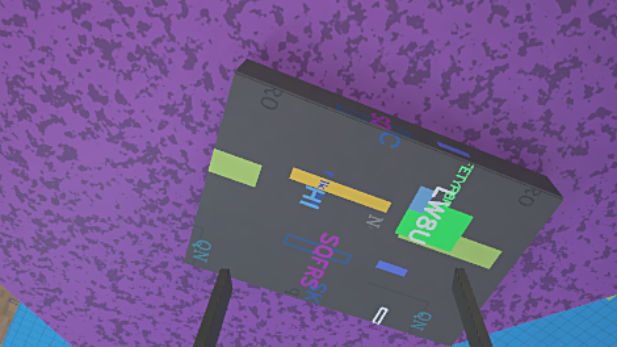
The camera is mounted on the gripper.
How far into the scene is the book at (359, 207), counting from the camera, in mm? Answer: 237 millimeters.
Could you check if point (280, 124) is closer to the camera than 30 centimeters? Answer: Yes.
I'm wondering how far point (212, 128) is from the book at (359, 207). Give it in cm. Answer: 9.3 centimeters.
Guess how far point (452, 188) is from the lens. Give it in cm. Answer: 22.7 centimeters.
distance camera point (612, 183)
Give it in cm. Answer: 24.3 centimeters.
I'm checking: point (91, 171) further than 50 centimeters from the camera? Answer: No.
